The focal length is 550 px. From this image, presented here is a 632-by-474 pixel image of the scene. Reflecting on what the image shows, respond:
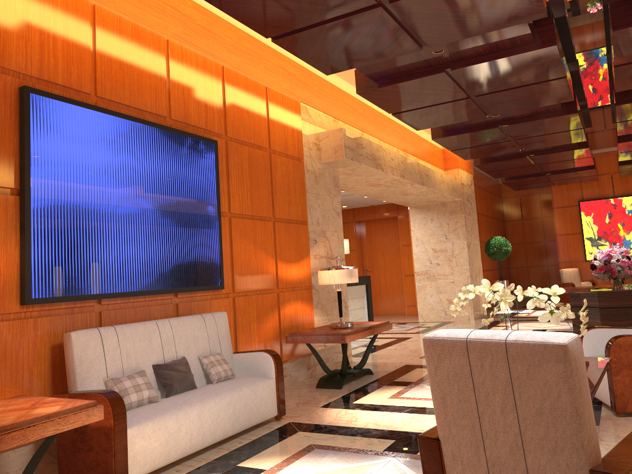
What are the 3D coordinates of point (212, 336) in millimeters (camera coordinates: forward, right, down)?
(4632, -876, 1024)

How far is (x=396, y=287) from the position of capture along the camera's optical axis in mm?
15067

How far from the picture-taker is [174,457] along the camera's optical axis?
354cm

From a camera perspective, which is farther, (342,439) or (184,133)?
(184,133)

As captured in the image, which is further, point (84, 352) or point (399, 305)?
point (399, 305)

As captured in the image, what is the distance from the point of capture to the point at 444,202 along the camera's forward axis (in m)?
12.8

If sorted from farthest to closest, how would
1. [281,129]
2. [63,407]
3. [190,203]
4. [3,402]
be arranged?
1. [281,129]
2. [190,203]
3. [3,402]
4. [63,407]

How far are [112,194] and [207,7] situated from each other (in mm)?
2509

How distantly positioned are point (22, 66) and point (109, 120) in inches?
28.1

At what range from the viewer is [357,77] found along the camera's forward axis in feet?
21.0

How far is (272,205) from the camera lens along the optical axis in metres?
6.25

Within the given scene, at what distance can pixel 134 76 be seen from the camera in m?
4.60

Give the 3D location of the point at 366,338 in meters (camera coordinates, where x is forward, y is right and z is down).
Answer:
(10.15, 0.93, 2.29)

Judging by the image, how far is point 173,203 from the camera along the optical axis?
4.76 metres

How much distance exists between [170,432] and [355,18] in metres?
3.42

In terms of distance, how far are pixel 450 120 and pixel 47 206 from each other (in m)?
5.72

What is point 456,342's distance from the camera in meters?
1.90

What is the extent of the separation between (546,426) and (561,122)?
7586 millimetres

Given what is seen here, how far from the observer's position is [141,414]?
3484mm

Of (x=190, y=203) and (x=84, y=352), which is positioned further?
(x=190, y=203)

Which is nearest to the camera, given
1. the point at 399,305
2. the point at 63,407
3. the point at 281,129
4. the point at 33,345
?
the point at 63,407

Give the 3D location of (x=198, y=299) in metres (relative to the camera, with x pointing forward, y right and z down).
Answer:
(5.00, -1.08, 0.77)

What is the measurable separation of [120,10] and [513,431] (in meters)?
4.33
